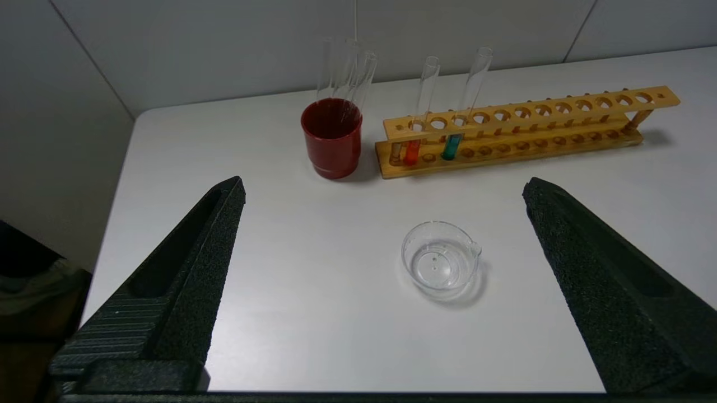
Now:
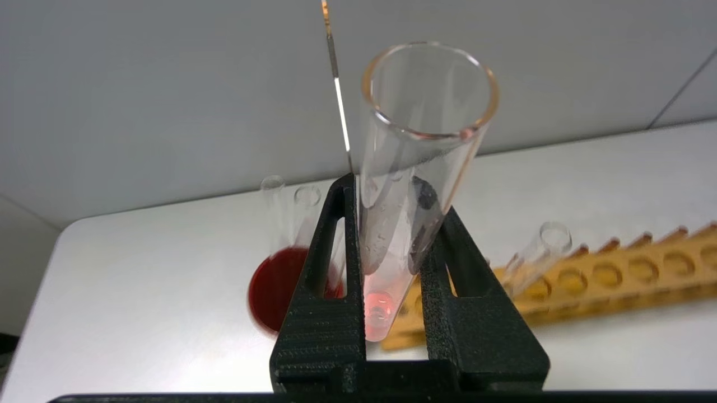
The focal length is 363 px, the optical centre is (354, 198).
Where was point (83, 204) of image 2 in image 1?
[155, 91]
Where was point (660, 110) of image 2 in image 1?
[568, 48]
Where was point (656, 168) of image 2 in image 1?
[566, 82]
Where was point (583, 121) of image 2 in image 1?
[519, 49]
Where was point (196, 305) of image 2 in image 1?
[248, 157]
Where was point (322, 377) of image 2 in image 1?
on the gripper
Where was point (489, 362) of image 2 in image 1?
on the gripper
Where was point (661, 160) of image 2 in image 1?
[569, 78]
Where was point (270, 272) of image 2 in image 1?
[313, 113]
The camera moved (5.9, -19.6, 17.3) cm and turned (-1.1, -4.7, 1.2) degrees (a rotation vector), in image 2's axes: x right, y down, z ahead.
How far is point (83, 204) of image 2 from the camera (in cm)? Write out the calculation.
Match in image 1: (155, 91)
Lens distortion: small
With the camera's turn undone = (155, 91) rotated by (1.1, 4.7, -1.2) degrees = (189, 92)
Shift in y = 92 - 204 = -112 px
Pixels from centre = 92 - 198 = -106 px
Depth = (focal length × move down - pixels from centre × move ahead) / shift = (363 × (-19.6) - (-106) × 17.3) / (-112) = (-7114.8 - (-1833.8)) / (-112) = -5281 / (-112) = 47.2 cm
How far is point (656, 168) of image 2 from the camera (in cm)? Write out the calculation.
Match in image 1: (566, 82)
Lens distortion: small
With the camera's turn undone = (566, 82) rotated by (1.1, 4.7, -1.2) degrees = (607, 63)
Shift in y = 63 - 168 = -105 px
Pixels from centre = 63 - 198 = -135 px
Depth = (focal length × move down - pixels from centre × move ahead) / shift = (363 × (-19.6) - (-135) × 17.3) / (-105) = (-7114.8 - (-2335.5)) / (-105) = -4779.3 / (-105) = 45.5 cm
